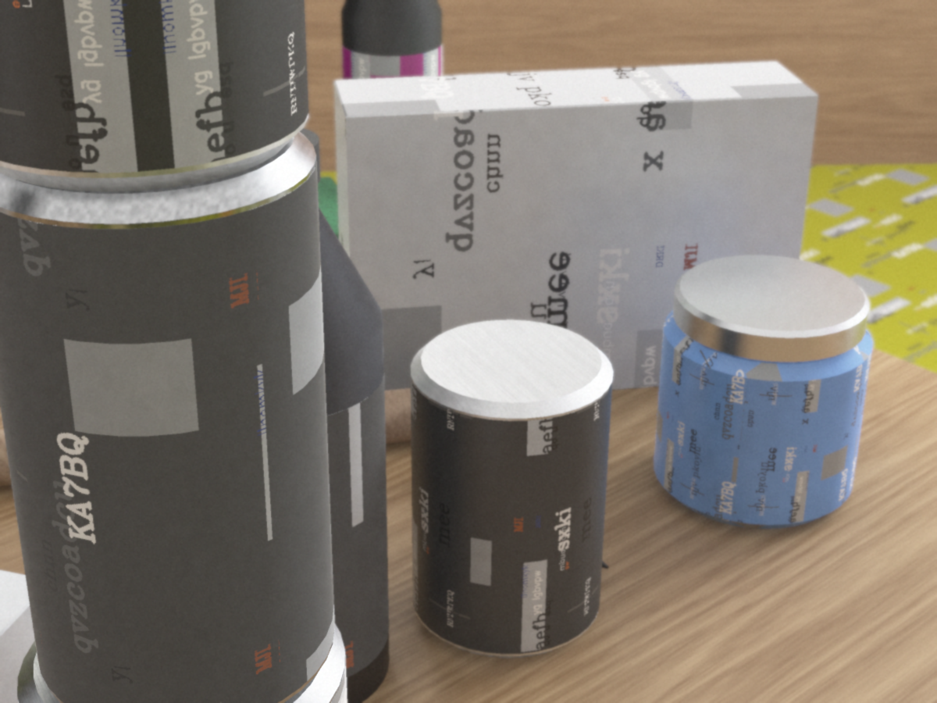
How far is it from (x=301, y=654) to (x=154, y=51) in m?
0.136

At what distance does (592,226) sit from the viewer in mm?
725

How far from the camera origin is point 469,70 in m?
3.593

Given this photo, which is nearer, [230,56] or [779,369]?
[230,56]

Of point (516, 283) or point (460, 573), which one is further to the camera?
point (516, 283)

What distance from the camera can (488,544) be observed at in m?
0.550

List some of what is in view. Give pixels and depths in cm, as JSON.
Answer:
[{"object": "can", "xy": [508, 485], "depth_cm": 53.8}, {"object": "jar", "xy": [762, 390], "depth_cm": 62.1}]

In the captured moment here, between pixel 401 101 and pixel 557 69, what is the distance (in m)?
2.967

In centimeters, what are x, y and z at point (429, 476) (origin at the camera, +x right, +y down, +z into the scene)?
(-1.4, 4.5, 55.3)

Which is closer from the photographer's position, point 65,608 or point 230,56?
point 230,56

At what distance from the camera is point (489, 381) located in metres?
0.541

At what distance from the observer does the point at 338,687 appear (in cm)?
34.4

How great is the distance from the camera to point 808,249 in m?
3.280

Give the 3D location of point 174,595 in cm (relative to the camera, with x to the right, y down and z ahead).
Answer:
(-5.8, 4.8, 30.2)

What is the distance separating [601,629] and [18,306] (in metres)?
0.360

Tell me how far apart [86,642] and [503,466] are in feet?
0.796

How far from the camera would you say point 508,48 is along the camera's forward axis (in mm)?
3575

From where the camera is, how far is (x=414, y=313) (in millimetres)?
730
